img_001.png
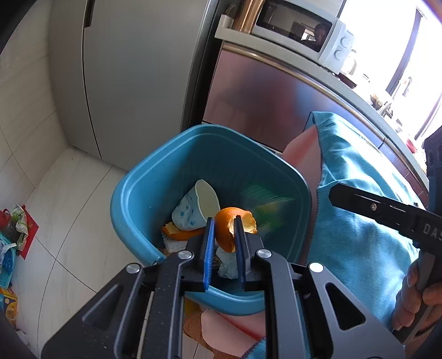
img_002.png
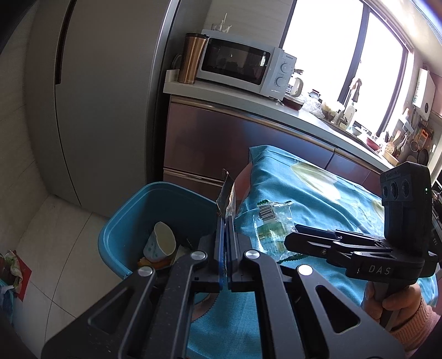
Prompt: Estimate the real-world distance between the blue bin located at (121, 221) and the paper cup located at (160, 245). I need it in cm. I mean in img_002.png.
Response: 10.8

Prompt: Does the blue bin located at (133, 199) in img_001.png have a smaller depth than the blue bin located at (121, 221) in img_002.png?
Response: yes

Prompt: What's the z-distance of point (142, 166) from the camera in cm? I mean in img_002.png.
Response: 60.3

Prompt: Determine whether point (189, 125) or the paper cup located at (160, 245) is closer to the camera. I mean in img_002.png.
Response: paper cup located at (160, 245)

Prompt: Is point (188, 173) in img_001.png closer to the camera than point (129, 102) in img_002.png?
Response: yes

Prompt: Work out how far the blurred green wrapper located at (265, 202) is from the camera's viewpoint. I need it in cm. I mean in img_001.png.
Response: 26.3

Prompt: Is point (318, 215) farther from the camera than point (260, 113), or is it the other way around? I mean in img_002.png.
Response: point (260, 113)

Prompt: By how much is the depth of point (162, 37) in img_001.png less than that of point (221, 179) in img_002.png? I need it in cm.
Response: 42.0

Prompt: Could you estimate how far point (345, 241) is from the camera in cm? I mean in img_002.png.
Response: 15.0

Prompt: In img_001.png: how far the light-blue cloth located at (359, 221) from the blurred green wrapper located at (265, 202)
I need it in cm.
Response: 15.5

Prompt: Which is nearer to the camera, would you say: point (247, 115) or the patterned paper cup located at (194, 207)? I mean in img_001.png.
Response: patterned paper cup located at (194, 207)

